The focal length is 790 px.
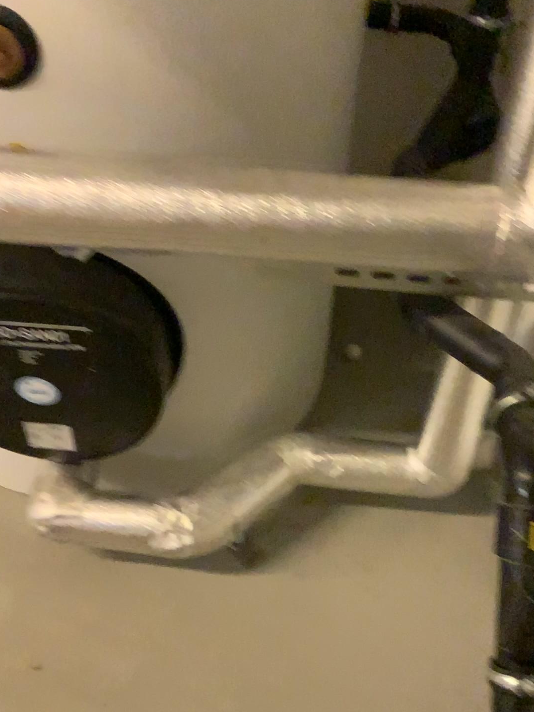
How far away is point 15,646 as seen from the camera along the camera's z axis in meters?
1.36

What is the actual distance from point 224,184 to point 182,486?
30.9 inches

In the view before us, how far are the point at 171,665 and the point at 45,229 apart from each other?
2.56 ft

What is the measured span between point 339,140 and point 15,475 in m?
0.84

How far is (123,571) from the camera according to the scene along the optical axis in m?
1.48

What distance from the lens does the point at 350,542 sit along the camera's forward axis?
1.56 m

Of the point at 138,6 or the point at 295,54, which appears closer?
the point at 138,6

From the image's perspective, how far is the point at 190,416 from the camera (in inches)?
60.2

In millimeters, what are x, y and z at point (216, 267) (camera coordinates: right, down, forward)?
(-84, -150, 1342)

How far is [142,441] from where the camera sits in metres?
1.52

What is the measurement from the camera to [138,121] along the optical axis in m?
1.10

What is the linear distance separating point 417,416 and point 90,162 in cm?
106

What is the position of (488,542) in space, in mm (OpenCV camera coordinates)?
(444, 374, 1573)

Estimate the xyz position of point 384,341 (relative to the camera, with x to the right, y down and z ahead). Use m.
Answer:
(0.30, -0.04, 2.01)

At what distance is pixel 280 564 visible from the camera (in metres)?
1.51

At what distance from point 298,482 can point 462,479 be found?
0.36 meters

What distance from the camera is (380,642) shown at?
1389 millimetres

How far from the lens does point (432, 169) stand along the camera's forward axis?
5.31 feet

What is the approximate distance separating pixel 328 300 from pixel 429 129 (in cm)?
46
